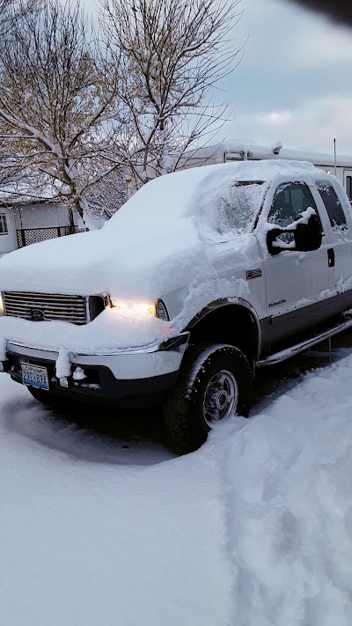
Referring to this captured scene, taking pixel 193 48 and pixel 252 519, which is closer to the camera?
pixel 252 519

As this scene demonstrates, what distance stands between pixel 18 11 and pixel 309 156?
25.6 ft

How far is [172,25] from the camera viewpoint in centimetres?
1079

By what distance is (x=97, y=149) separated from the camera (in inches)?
482

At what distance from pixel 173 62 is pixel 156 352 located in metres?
9.72

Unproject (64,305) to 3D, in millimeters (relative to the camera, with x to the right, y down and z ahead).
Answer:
(-744, -53, 3393)

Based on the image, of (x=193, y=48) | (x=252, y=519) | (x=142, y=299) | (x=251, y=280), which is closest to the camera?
(x=252, y=519)

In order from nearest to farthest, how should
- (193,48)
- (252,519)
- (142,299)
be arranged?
1. (252,519)
2. (142,299)
3. (193,48)

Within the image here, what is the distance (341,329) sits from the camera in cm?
521

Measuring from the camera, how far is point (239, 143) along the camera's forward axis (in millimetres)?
11641

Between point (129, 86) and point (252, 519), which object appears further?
point (129, 86)

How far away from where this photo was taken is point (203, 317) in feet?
11.3

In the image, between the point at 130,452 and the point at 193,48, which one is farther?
the point at 193,48

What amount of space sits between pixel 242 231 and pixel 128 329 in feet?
4.92

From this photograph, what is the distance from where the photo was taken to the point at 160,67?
11.0m

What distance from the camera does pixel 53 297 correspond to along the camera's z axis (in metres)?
3.46

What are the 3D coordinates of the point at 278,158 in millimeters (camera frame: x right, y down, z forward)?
(2535, -3830, 12547)

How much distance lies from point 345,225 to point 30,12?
10181 mm

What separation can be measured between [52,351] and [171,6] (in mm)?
10033

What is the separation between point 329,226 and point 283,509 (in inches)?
127

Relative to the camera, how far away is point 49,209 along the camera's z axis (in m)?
32.4

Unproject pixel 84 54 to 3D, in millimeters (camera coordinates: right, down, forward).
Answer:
(-2092, -5944, 11656)

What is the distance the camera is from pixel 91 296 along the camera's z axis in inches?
128
